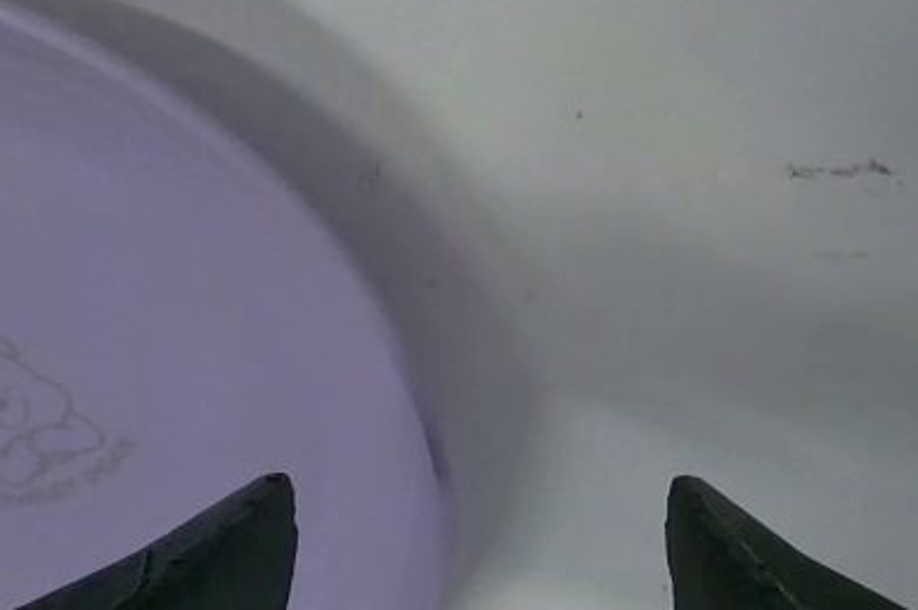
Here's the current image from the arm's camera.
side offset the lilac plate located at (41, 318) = 8.8 cm to the left
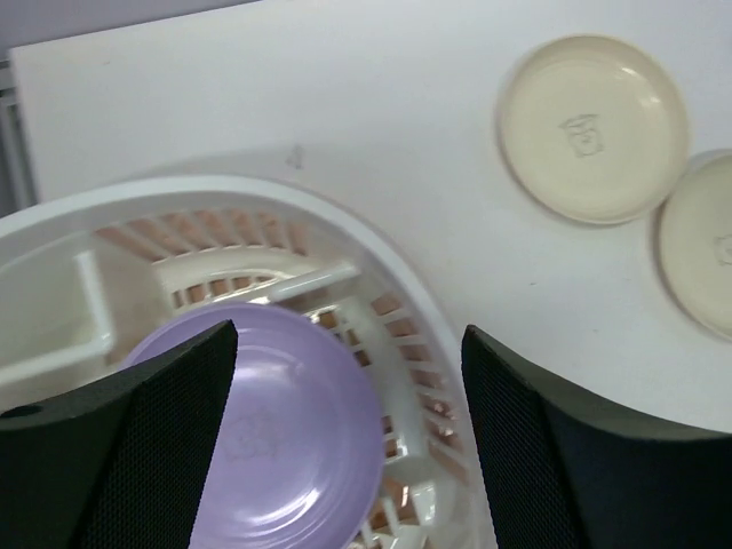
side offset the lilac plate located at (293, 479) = 4.9 cm to the left
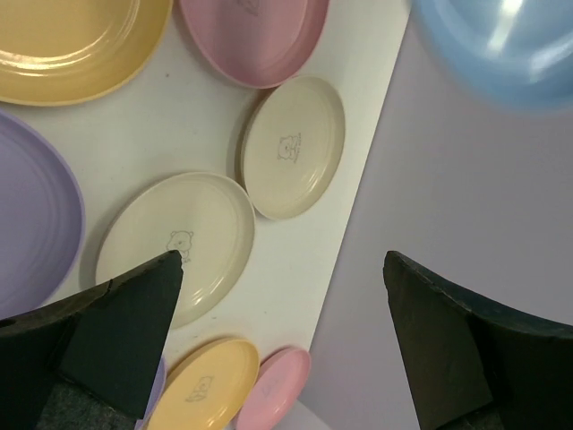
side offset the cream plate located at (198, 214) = 10.7 cm to the left
